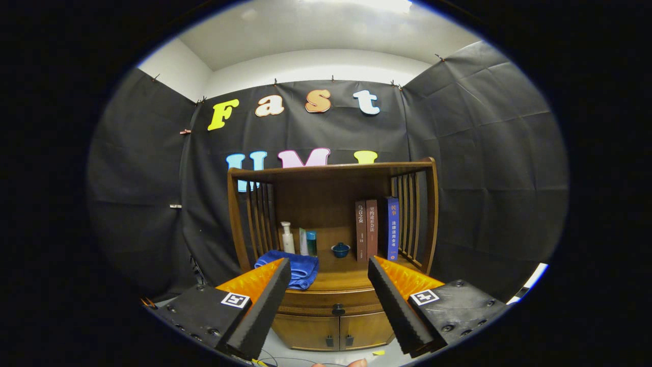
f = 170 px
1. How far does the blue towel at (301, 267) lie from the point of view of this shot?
Roughly 44.3 cm from the viewpoint.
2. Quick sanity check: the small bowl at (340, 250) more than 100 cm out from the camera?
no
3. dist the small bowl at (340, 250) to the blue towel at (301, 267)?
Approximately 21.0 cm.
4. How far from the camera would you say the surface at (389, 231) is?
That's 54.1 cm.
